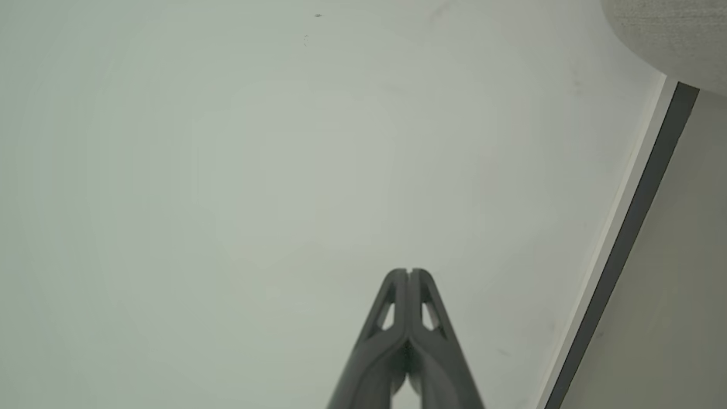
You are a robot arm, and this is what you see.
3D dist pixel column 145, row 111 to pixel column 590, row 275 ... 0.815 metres.
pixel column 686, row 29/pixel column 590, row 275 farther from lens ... Pixel column 590, row 275.
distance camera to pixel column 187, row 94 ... 0.610 metres.
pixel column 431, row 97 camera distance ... 0.587 metres.
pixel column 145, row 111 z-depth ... 0.623 metres.
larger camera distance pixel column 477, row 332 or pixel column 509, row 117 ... Pixel column 477, row 332.
